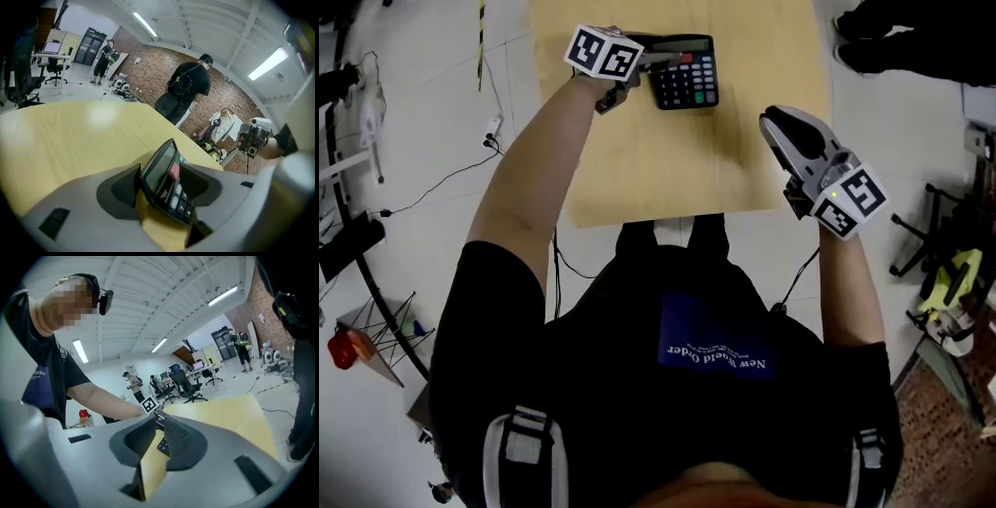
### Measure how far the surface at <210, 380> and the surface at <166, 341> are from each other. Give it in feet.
10.3 feet or so.

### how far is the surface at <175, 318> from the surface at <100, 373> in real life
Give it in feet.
I'd say 12.7 feet.

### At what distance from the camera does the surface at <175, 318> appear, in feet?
7.9 feet, roughly.

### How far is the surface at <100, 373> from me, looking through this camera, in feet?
That's 9.2 feet.

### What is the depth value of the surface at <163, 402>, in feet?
9.4 feet or so.

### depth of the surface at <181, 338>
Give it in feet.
About 12.1 feet from the camera.

